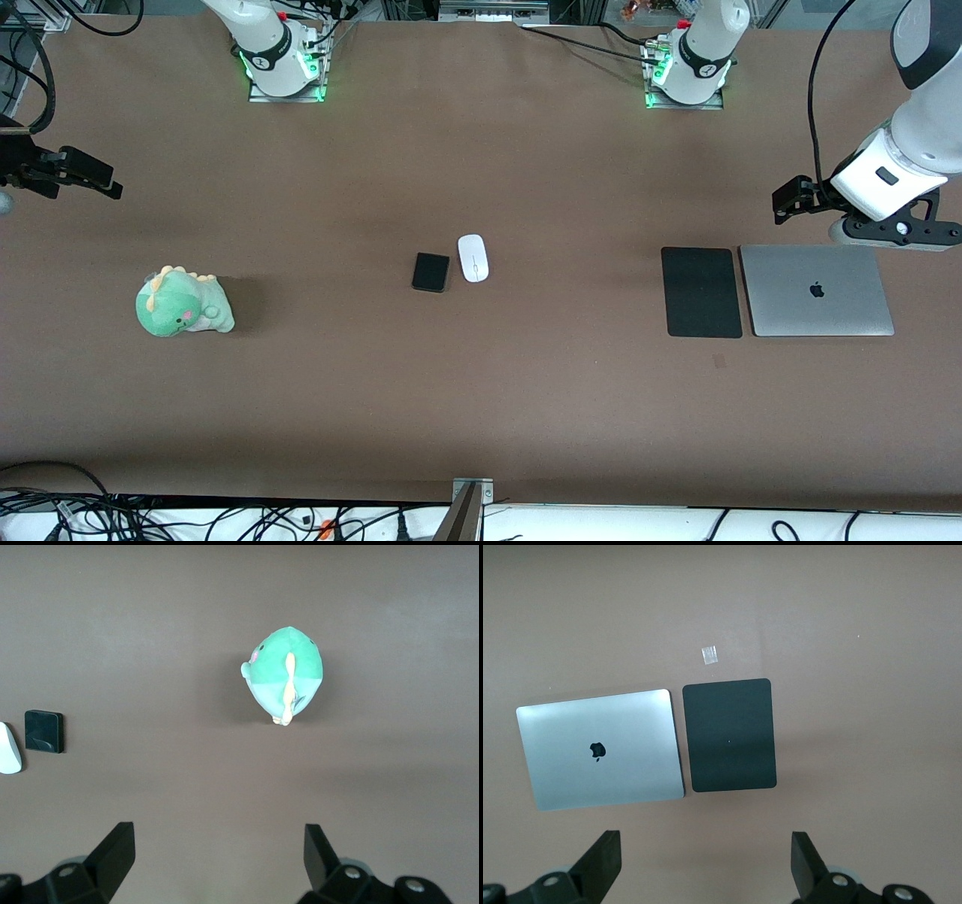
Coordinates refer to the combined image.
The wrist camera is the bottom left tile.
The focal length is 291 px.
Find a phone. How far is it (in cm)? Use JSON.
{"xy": [44, 731], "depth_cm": 59.7}
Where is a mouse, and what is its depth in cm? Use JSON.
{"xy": [9, 749], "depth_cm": 60.5}
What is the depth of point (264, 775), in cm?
59.6
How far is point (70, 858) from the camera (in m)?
0.66
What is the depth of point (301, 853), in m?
0.62
